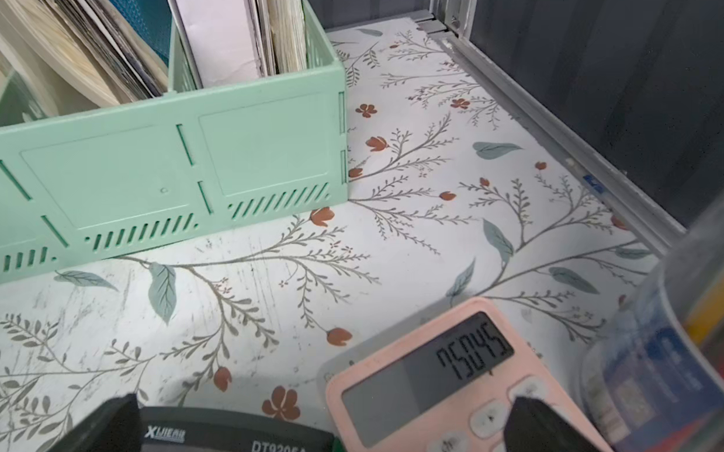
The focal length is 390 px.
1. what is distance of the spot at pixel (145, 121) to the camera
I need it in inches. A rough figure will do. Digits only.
7
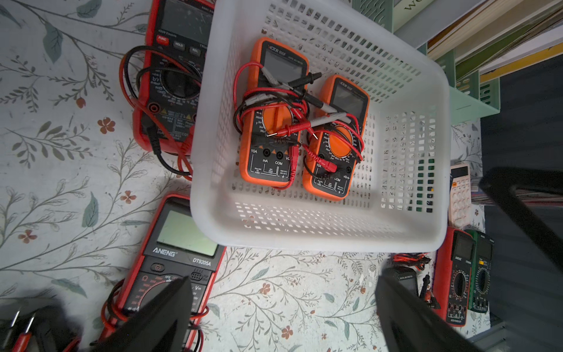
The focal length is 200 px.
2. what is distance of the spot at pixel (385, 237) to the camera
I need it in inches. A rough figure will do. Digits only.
10
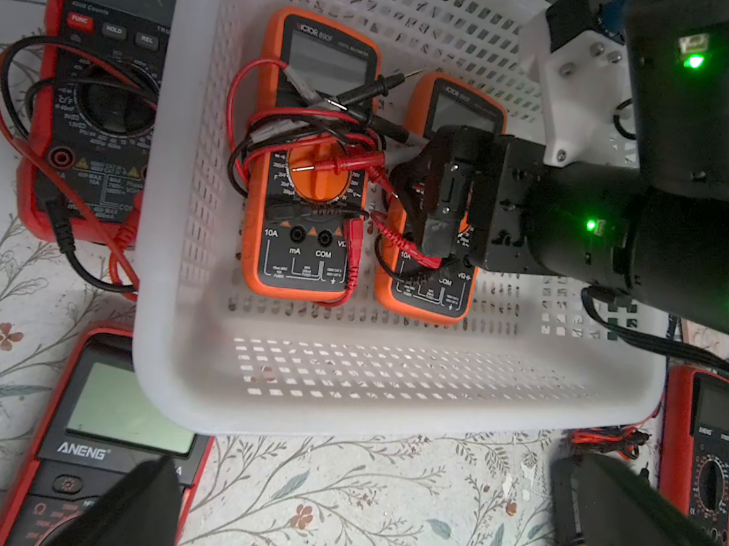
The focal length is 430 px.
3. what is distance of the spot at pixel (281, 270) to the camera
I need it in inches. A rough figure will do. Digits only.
11
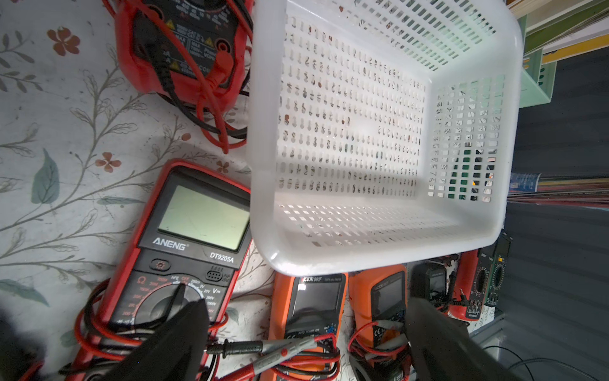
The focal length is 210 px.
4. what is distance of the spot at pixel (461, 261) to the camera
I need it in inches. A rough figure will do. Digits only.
17
